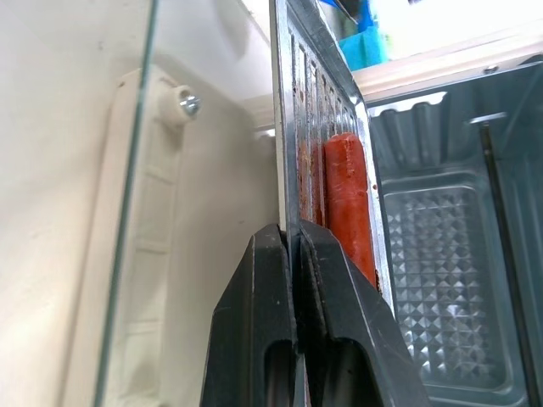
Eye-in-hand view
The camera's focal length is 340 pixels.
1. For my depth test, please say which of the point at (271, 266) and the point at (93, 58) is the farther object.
Farther: the point at (93, 58)
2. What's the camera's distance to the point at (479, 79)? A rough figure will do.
About 23 cm.
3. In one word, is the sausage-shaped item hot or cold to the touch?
Unknown; the photo can't show its temperature.
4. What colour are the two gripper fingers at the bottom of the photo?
The gripper fingers are black.
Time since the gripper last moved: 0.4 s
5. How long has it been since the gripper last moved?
0.4 s
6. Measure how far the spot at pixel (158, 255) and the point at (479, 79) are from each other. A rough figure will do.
Estimated: 24 cm.
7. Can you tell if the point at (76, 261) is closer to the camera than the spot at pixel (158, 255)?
Yes
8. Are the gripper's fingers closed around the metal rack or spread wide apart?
Closed around the rack
